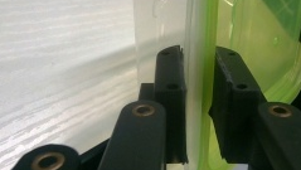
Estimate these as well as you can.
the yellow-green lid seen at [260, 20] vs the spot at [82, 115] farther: The spot at [82, 115].
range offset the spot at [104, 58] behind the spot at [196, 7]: 0.294m.
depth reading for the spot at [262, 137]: 0.071m.
